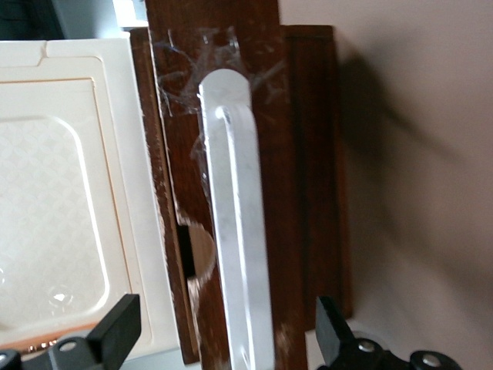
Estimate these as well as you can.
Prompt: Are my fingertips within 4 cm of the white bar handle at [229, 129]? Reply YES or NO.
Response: NO

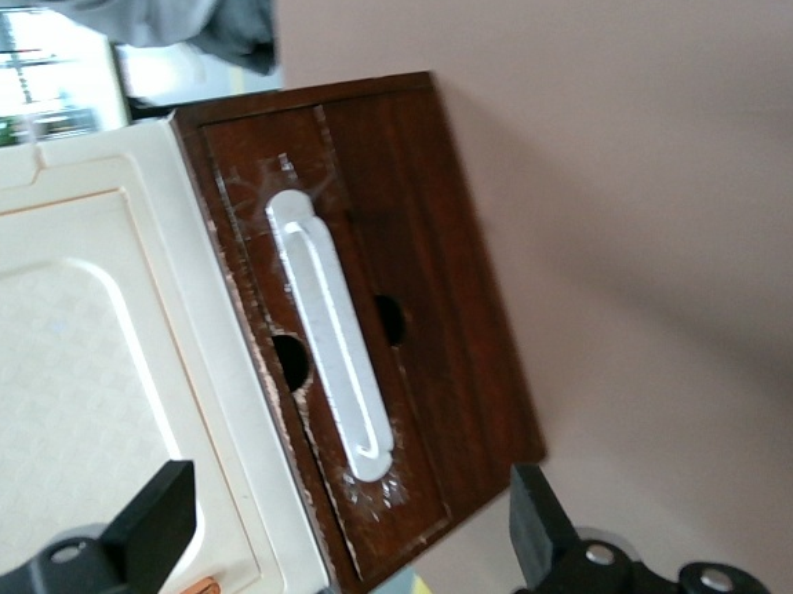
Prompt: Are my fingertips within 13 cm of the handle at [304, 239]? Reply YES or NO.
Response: NO

